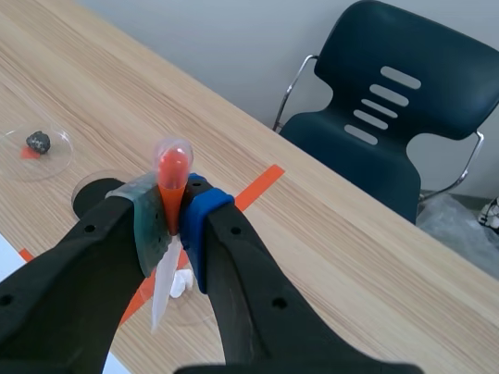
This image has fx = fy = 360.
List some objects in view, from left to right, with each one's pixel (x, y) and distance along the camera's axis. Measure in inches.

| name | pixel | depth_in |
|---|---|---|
| orange tape strip | [27, 153] | 17.1 |
| dark gray stone | [39, 142] | 16.8 |
| white object | [182, 280] | 14.0 |
| clear plastic dish | [193, 307] | 13.8 |
| orange tape strip | [274, 172] | 19.8 |
| dark green chair | [394, 75] | 38.2 |
| clear plastic bag | [443, 218] | 57.5 |

